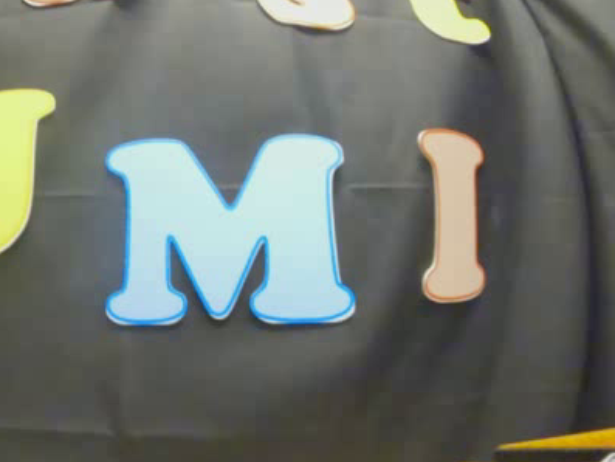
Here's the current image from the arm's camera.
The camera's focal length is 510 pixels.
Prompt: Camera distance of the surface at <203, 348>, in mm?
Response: Estimated at 778 millimeters.

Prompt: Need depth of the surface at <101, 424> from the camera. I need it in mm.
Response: The camera is 696 millimeters from the surface at <101, 424>.

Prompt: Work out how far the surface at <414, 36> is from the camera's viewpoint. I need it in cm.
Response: Depth: 108 centimeters.

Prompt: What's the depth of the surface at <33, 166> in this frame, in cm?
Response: 73 centimeters or so.

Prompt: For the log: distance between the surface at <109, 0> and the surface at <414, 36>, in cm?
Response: Around 68 centimeters, point to point.

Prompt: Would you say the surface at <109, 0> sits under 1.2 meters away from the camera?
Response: Yes

